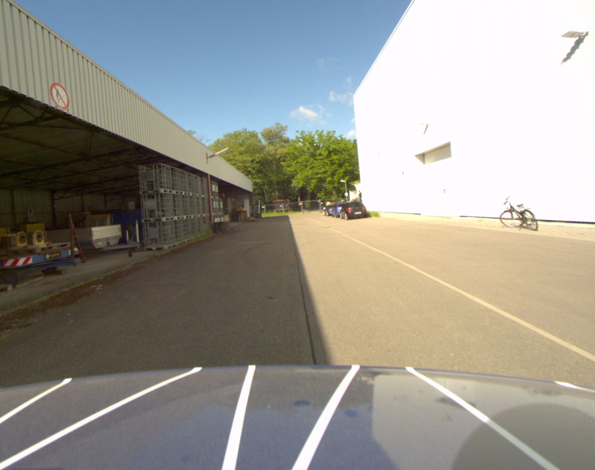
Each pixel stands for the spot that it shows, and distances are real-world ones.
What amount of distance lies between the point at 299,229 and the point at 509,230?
11.0m

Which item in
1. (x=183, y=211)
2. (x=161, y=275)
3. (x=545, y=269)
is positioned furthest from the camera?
(x=183, y=211)

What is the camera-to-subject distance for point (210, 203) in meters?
19.3

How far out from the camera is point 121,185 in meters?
26.6

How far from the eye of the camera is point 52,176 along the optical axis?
49.4ft

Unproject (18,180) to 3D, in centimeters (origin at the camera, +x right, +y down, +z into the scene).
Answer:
(-1782, -340, 1693)

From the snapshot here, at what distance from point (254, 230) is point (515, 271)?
52.9 ft

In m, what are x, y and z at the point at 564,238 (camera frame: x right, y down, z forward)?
(7.47, 0.03, 10.09)

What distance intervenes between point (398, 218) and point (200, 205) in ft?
46.2

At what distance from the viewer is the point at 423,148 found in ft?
72.0

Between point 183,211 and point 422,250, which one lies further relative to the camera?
point 183,211

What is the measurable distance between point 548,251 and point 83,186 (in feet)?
90.2

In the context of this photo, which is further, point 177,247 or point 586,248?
point 177,247

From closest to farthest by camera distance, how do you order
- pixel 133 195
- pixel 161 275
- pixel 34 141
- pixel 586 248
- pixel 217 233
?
pixel 161 275
pixel 586 248
pixel 34 141
pixel 217 233
pixel 133 195

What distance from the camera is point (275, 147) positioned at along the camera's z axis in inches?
2447

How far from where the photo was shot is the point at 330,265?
858 centimetres

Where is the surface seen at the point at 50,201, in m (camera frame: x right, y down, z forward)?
(-20.22, -2.62, 22.25)

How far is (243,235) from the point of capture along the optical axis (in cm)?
1835

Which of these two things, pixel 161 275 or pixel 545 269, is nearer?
pixel 545 269

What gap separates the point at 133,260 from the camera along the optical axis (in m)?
10.1

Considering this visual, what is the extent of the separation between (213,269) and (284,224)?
17603 millimetres

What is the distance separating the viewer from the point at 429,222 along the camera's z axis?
18261 mm

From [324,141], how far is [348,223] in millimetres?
35350
